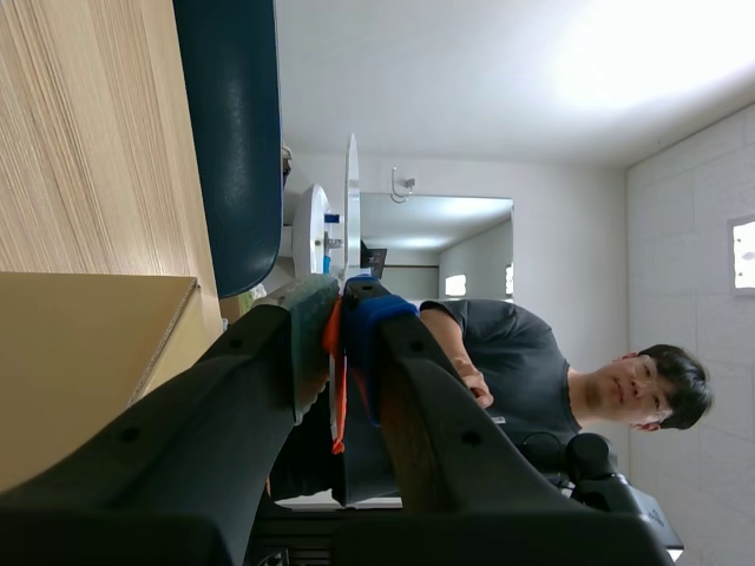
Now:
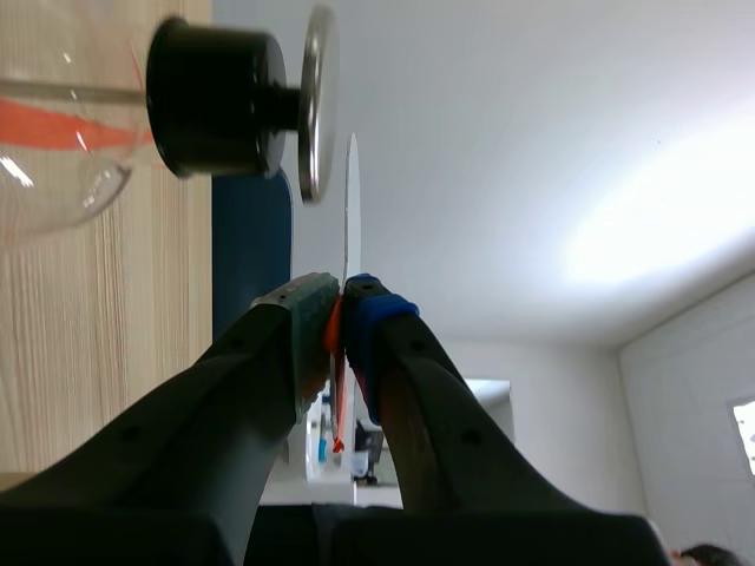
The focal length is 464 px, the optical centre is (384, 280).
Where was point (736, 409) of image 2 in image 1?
[736, 228]
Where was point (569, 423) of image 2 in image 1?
[567, 243]
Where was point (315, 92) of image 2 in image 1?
moved
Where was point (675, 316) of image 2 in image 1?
[694, 132]
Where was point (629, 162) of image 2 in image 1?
out of view
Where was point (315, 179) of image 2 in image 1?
moved
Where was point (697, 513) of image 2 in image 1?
[674, 321]
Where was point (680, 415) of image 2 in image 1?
[677, 234]
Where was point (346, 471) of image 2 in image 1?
hidden
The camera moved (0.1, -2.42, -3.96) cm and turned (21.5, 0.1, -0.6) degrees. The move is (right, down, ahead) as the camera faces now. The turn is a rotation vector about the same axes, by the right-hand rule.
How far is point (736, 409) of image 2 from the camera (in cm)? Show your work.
Same point in image 1: (736, 228)
Lens distortion: small
Corrected for the turn = (736, 228) rotated by (-21.5, -0.1, 0.6) degrees = (745, 409)
Disparity in x = 745 - 736 = 9 px, too small to triangulate
Depth by eye ≈ 185.6 cm
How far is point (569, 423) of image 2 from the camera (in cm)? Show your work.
Same point in image 1: (567, 243)
Lens distortion: small
Corrected for the turn = (567, 243) rotated by (-21.5, -0.1, 0.6) degrees = (573, 423)
Disparity in x = 573 - 569 = 4 px, too small to triangulate
Depth by eye ≈ 251.5 cm
